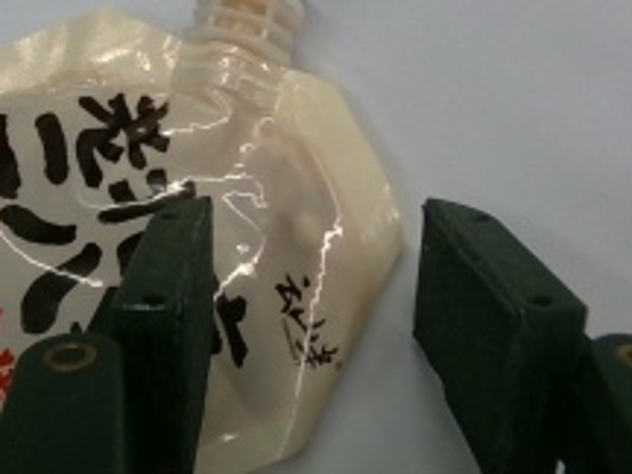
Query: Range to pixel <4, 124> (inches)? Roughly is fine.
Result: 4 in
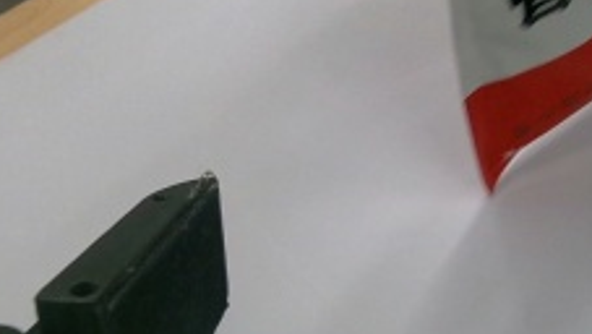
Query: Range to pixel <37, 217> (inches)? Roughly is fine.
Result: 12 in
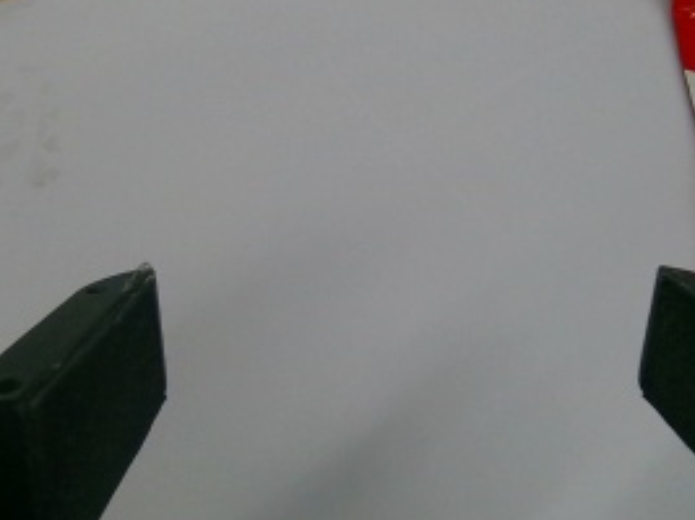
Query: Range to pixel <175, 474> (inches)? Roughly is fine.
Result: 6 in
